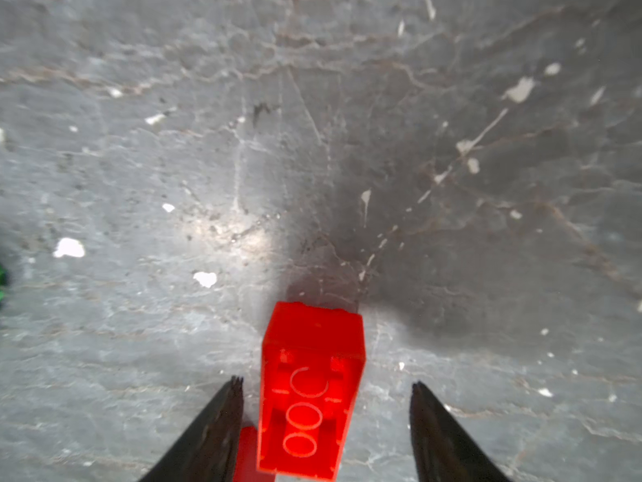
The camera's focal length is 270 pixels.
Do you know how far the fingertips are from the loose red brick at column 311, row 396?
0.8cm

